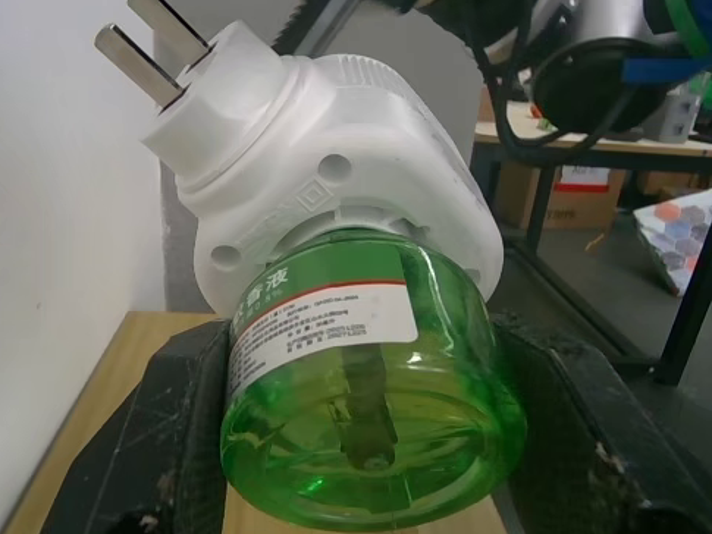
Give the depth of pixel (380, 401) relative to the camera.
About 68 mm
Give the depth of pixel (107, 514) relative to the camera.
About 53 mm
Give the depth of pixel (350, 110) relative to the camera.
About 98 mm
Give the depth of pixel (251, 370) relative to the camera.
About 72 mm
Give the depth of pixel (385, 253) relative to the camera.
About 81 mm
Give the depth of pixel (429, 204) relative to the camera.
About 100 mm
